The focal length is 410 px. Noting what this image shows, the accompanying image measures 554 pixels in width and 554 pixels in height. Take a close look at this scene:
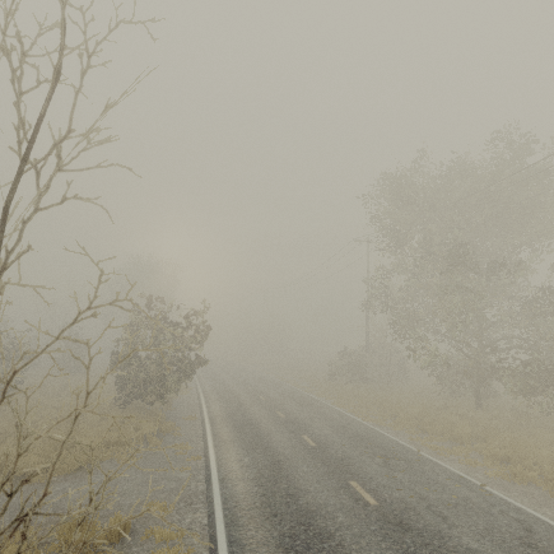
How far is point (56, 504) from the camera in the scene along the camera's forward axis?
9.89 meters

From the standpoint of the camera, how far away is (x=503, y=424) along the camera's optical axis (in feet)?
66.3

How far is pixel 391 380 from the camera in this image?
34.4 meters

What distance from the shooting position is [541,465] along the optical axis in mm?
13957

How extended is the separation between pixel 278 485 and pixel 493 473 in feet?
22.5

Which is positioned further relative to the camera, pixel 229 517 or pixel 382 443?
pixel 382 443

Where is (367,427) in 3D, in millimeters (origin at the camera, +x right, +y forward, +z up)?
(3807, 18516, -6624)

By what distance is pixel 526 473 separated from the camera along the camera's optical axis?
1289cm

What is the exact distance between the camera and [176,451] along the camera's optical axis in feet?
47.2

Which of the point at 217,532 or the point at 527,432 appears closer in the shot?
the point at 217,532

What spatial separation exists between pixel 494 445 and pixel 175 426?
1244cm

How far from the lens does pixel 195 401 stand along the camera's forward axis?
80.9 ft

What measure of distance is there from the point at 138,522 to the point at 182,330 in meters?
11.3

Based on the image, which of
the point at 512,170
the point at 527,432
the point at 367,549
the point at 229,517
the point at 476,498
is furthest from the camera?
the point at 512,170

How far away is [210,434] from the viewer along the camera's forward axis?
16.2 m

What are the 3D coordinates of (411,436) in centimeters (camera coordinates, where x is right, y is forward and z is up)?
(550, 1796, -672)

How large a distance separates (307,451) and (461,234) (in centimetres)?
1221

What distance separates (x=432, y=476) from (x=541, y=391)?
390 inches

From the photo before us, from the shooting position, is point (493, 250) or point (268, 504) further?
point (493, 250)

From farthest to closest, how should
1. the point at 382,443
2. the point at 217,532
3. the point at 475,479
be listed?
the point at 382,443
the point at 475,479
the point at 217,532

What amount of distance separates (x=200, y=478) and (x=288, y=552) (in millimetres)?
4819

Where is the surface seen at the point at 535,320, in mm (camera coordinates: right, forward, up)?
(12079, 20925, -2099)

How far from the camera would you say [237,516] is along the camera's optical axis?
909 cm
